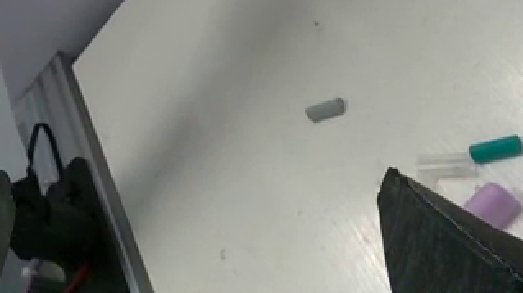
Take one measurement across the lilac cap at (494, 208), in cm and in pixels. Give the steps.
Actual size ≈ 2.8 cm
Edges: (477, 191), (509, 223)
Size in the image = sqrt((509 - 477)^2 + (223 - 191)^2) = 45 px
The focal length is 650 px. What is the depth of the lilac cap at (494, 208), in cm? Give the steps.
Depth = focal length * actual size / size in the image = 650 * 2.8 / 45 = 40.4 cm
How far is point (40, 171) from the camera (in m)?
0.799
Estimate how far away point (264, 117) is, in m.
0.575
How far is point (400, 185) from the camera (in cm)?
13.7
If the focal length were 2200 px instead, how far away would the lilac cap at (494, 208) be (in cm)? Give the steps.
Depth = focal length * actual size / size in the image = 2200 * 2.8 / 45 = 136.9 cm
